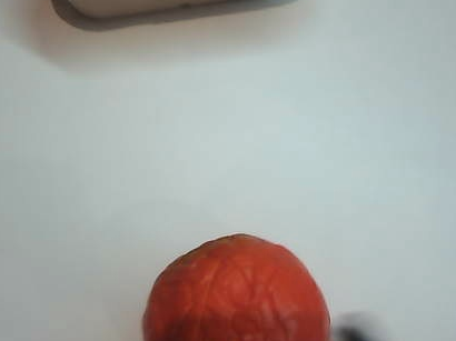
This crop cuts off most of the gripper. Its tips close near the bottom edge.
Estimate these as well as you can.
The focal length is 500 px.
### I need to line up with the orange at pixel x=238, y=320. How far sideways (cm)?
2.2 centimetres to the right.

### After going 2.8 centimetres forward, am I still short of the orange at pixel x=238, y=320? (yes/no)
Yes.

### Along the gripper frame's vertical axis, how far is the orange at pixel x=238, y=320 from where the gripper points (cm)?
6.2 centimetres down.

